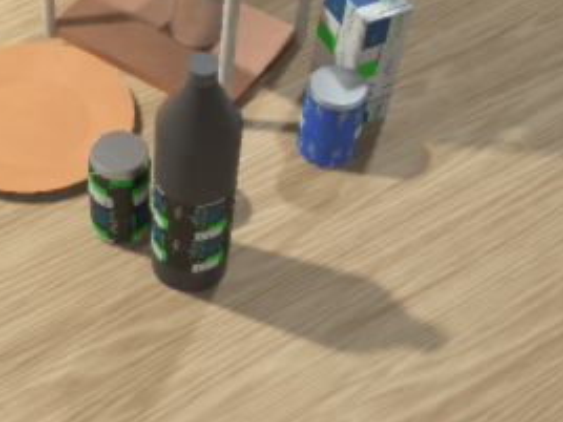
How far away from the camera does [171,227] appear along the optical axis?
1195 millimetres

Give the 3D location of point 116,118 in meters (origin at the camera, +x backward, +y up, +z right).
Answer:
(-1.415, 0.116, -0.206)

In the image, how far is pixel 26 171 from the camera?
135.4cm

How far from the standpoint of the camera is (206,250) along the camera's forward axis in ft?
4.009

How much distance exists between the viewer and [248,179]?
139.2 centimetres

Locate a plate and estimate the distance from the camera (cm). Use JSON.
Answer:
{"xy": [26, 116], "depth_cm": 141.5}

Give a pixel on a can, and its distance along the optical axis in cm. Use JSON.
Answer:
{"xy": [332, 116], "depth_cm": 134.2}

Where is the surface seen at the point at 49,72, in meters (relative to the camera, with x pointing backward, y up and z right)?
(-1.462, 0.181, -0.301)

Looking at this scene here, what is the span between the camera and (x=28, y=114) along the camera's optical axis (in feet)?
4.650

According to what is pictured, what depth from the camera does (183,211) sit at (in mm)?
1165

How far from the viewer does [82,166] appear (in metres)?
1.359

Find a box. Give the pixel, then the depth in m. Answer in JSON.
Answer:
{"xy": [364, 30], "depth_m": 1.332}

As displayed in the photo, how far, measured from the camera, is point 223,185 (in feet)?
3.774
